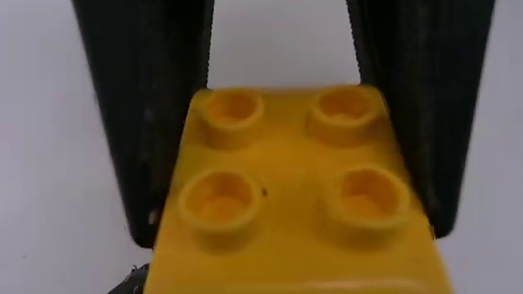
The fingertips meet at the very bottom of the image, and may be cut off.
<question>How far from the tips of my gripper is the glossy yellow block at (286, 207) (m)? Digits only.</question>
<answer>0.05</answer>
